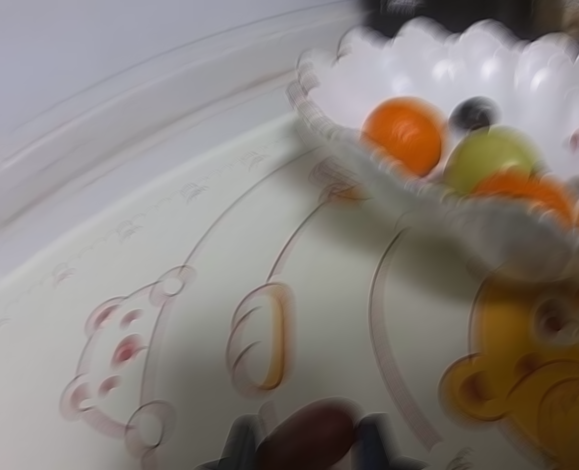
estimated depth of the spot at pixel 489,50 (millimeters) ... 301
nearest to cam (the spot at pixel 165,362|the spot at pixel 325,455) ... spot at pixel 325,455
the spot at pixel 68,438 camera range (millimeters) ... 148
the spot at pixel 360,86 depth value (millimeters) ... 272
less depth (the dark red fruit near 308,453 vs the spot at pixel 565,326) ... dark red fruit near 308,453
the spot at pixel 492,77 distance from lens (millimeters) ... 301
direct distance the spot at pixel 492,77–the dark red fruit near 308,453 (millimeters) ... 317
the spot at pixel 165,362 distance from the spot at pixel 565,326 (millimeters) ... 180
